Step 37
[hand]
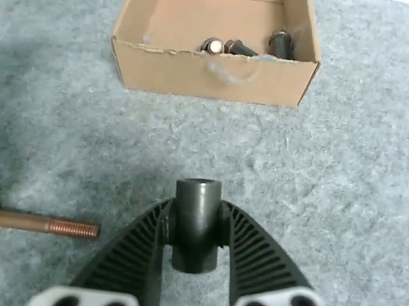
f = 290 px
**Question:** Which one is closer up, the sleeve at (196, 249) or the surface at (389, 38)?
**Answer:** The sleeve at (196, 249)

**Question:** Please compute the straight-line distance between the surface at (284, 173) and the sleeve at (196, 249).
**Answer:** 4.6 in

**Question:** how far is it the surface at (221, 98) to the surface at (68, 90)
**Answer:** 5.0 in

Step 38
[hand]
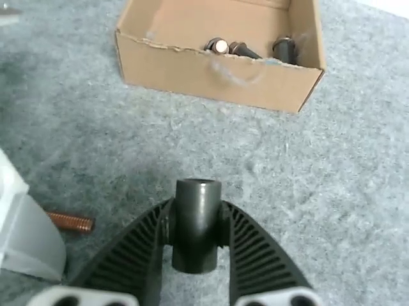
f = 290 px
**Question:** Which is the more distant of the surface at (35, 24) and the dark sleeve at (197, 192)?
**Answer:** The surface at (35, 24)

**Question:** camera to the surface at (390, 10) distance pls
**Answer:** 14.0 in

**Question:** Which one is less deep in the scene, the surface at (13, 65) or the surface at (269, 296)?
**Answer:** The surface at (269, 296)

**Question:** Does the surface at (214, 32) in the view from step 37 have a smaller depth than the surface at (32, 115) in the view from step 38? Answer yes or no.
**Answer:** No

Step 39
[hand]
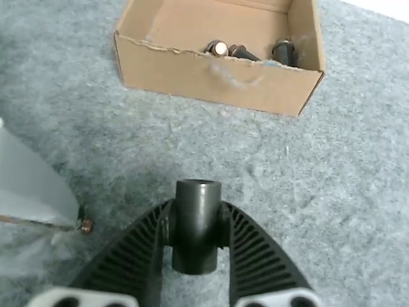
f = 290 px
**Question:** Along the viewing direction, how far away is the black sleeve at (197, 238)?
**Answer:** 4.6 in

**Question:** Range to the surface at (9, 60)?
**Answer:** 9.3 in

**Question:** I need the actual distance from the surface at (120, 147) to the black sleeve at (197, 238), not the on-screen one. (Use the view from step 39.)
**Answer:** 4.5 in

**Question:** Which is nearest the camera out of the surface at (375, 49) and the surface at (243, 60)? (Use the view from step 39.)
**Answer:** The surface at (243, 60)

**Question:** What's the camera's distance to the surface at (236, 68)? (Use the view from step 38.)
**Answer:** 8.2 in

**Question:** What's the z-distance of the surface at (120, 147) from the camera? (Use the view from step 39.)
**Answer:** 8.1 in

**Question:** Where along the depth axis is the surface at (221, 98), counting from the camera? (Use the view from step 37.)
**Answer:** 9.6 in

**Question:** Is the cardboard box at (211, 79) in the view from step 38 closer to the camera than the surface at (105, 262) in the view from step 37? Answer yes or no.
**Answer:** No

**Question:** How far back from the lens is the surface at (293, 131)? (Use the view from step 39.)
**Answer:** 9.3 in

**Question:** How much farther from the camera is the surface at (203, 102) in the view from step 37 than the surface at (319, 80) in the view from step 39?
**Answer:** 1.3 in

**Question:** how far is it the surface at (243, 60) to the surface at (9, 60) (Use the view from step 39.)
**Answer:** 7.6 in

